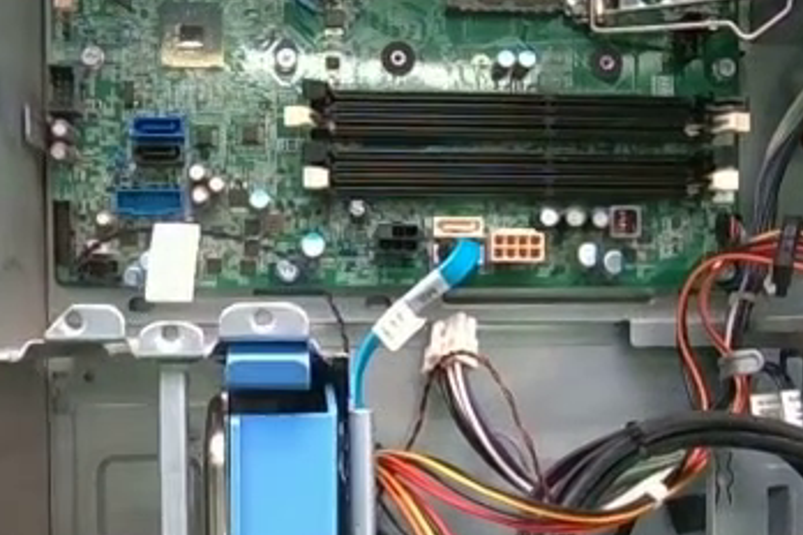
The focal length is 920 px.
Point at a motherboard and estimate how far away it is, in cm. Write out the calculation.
Position in the image: (331, 58)
Edges: (49, 43), (739, 43)
Span in the image = 739 - 49 = 690 px
True span ≈ 24.3 cm
Depth = focal length * true span / span in the image = 920 * 24.3 / 690 = 32.4 cm
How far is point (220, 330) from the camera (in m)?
0.177
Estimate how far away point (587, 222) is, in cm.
32.1
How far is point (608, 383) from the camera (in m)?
0.339
